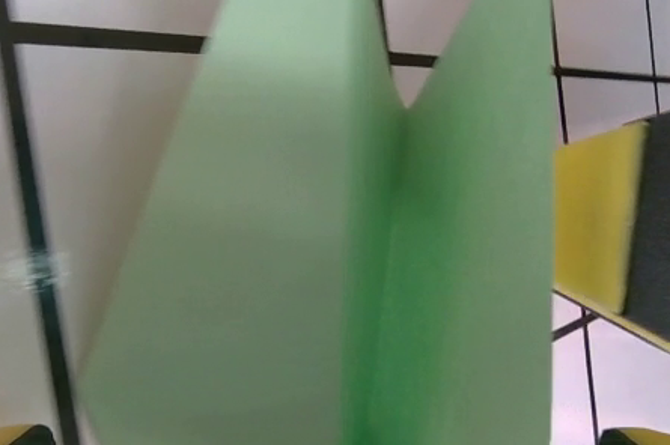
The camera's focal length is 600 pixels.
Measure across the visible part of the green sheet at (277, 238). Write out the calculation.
True span ≈ 8.4 cm
Edges: (131, 243), (548, 230)
Span in pixels = √((548 − 131)² + (243 − 230)²) = 417 px
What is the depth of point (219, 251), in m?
0.128
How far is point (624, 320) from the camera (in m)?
0.109
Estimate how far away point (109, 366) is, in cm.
11.5
